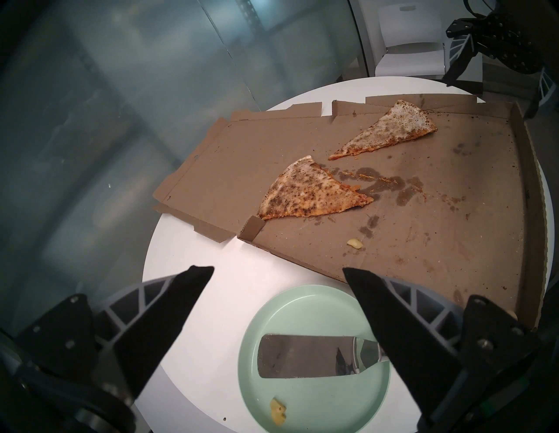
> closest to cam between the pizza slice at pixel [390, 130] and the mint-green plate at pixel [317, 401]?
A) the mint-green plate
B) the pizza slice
A)
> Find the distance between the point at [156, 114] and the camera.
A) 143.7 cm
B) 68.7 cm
B)
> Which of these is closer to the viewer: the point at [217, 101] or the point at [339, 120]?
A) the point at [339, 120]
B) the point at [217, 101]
A)
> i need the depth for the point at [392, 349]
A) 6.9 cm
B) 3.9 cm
A)
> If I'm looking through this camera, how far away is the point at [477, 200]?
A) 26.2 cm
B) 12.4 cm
A)
